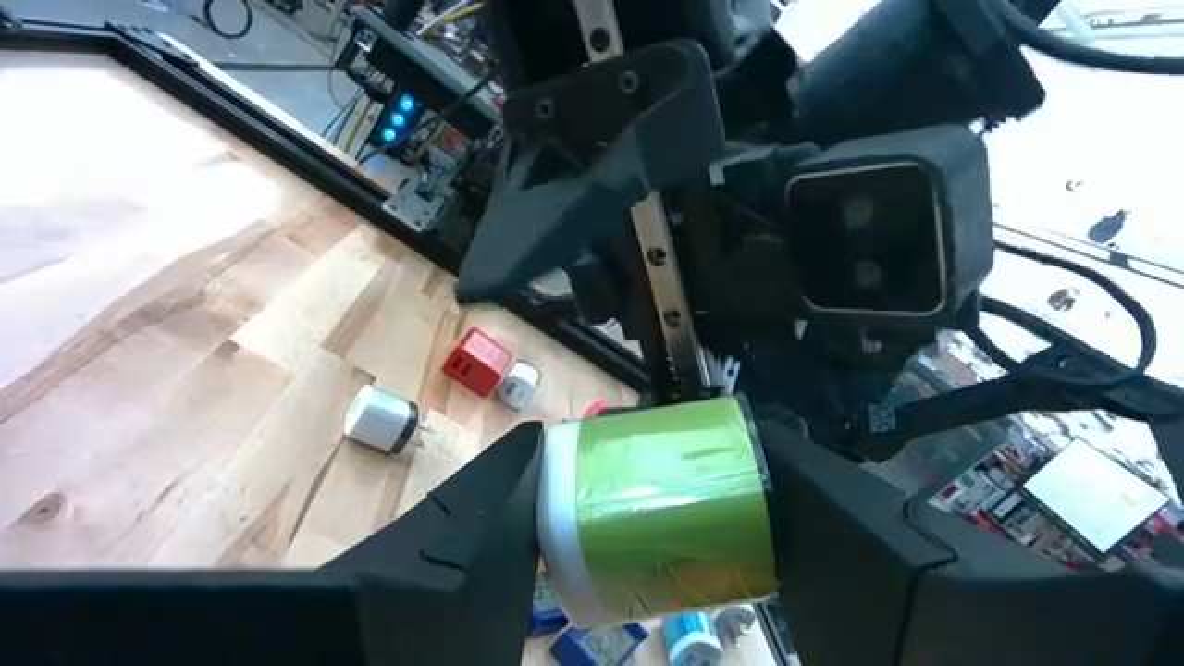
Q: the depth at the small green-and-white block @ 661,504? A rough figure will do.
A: About 9 cm.
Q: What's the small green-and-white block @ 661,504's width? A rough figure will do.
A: About 3 cm.
